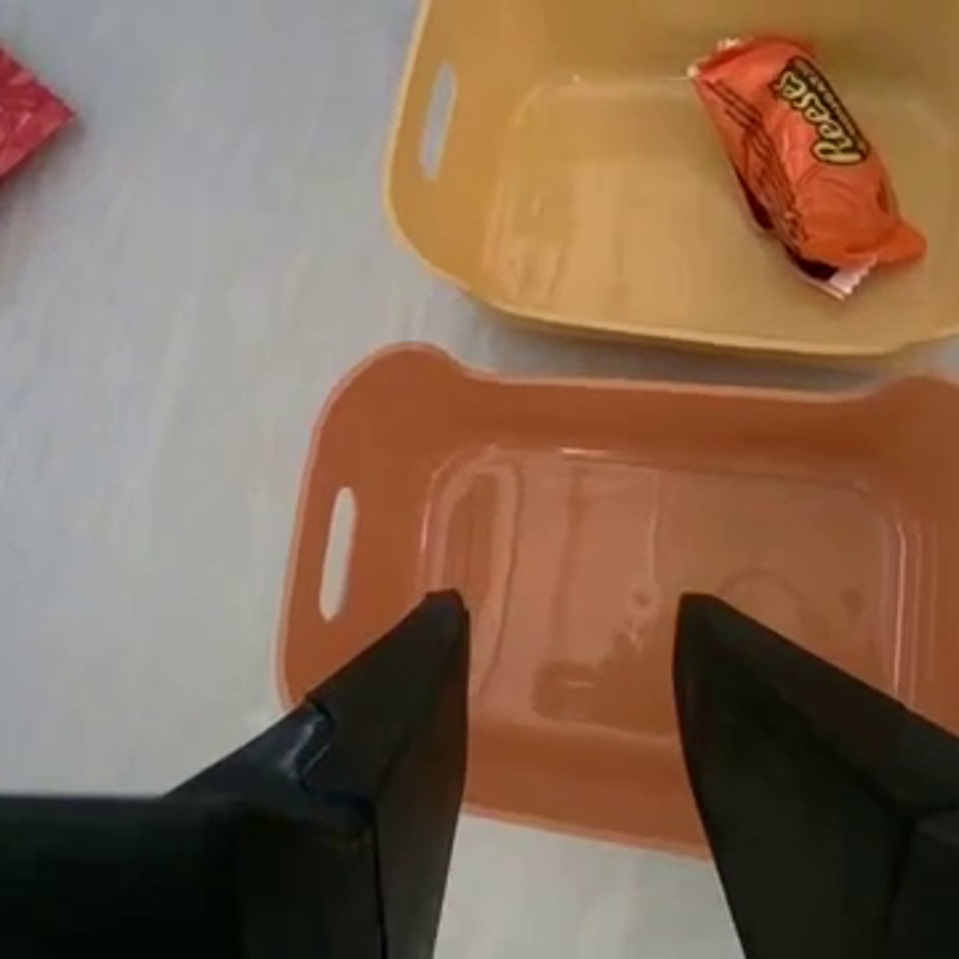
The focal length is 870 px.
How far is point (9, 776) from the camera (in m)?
0.277
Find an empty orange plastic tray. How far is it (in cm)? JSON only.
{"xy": [656, 592], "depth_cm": 23.4}
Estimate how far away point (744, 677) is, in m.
0.080
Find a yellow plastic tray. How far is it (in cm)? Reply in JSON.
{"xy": [499, 198], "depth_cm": 26.2}
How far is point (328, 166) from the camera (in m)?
0.291
